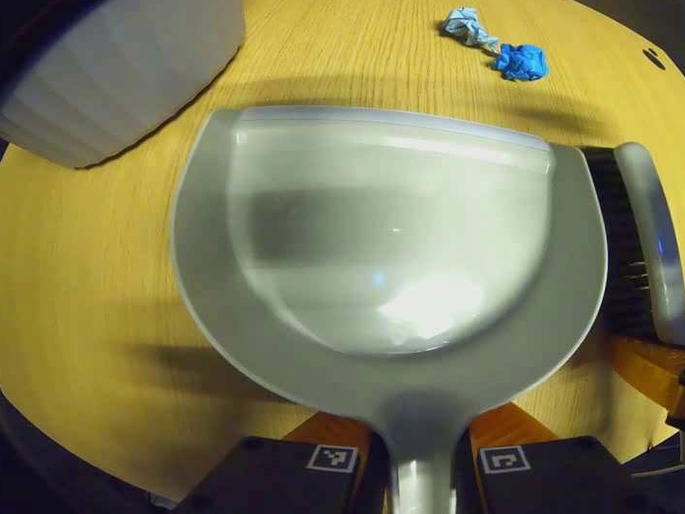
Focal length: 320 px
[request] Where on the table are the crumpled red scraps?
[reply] The crumpled scraps are blue, not red, and they're near the far edge of the table.
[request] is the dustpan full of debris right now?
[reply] No, the dustpan looks empty.
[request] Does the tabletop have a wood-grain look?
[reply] Yes, light wood grain.
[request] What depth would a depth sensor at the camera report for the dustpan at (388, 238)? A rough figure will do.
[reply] 145 mm, roughly.
